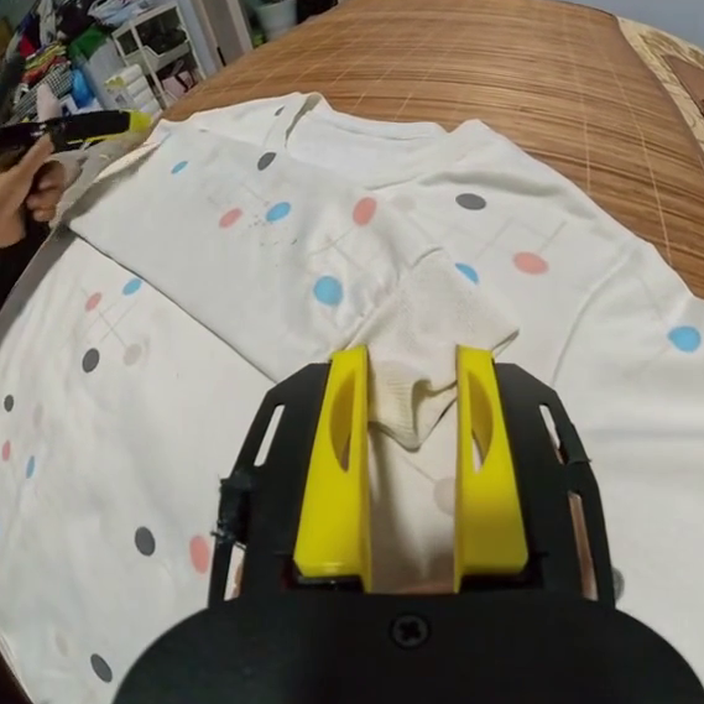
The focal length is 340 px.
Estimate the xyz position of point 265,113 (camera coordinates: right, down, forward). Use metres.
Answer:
(-0.144, -0.353, 0.447)

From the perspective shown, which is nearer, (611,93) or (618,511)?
(618,511)

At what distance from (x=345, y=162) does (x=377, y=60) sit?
382 millimetres

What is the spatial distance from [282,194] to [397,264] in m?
0.157

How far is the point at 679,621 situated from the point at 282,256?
1.226 ft

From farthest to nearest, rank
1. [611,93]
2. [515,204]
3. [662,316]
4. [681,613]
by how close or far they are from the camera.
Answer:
1. [611,93]
2. [515,204]
3. [662,316]
4. [681,613]

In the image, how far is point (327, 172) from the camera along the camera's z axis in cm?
32.0

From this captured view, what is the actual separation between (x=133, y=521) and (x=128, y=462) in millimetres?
47

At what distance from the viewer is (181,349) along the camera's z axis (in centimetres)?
28.0

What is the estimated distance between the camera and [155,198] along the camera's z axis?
0.401 m

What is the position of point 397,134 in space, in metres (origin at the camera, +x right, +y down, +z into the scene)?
(0.044, -0.257, 0.359)

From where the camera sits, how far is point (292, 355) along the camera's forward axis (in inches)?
9.55

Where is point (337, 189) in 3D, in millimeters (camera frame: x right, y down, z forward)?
(-18, -149, 301)

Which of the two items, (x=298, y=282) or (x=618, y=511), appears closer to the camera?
(x=618, y=511)

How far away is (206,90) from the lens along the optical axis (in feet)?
2.006

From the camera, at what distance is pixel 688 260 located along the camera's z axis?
0.685 ft

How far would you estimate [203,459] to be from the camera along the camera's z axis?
229 mm

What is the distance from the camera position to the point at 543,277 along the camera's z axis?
8.85 inches

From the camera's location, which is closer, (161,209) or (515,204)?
(515,204)

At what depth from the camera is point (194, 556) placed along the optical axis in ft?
0.656

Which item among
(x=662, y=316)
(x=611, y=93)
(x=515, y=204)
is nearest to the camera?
(x=662, y=316)

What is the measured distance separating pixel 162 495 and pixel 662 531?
12.82 inches

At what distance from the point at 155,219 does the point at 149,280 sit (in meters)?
0.099
